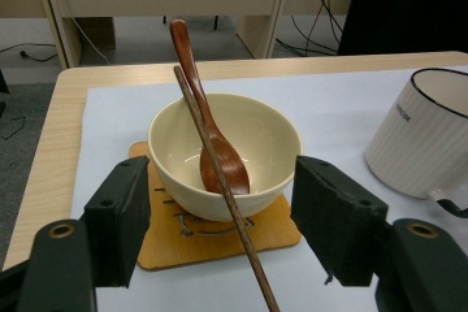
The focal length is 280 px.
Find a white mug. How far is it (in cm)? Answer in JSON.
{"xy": [420, 151], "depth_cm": 24.1}
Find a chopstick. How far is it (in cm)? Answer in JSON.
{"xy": [190, 100], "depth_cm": 24.1}
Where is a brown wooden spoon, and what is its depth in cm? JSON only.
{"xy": [230, 160], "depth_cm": 24.1}
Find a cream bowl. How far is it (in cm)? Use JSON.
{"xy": [256, 129], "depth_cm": 26.5}
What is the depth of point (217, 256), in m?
0.219
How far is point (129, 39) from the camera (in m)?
2.033
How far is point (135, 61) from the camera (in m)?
1.813
